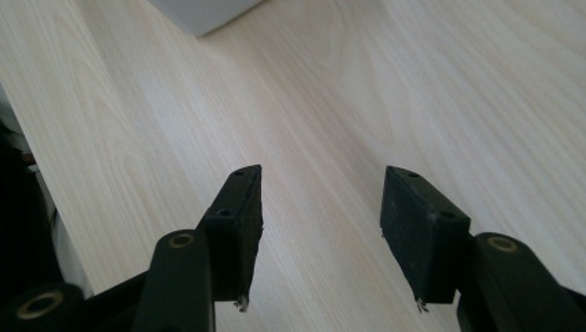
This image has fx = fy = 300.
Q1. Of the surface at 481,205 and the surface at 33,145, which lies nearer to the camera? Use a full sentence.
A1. Between the surface at 481,205 and the surface at 33,145, the lens is nearest to the surface at 481,205.

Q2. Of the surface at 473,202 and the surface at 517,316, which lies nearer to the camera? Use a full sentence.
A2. Between the surface at 473,202 and the surface at 517,316, the lens is nearest to the surface at 517,316.

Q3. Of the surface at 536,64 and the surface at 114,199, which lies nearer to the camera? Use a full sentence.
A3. Between the surface at 536,64 and the surface at 114,199, the lens is nearest to the surface at 536,64.

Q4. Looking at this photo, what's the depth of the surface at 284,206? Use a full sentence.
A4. The z-distance from the camera to the surface at 284,206 is 20cm.

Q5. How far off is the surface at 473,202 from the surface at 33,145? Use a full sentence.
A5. The distance separating the surface at 33,145 and the surface at 473,202 is roughly 32cm.

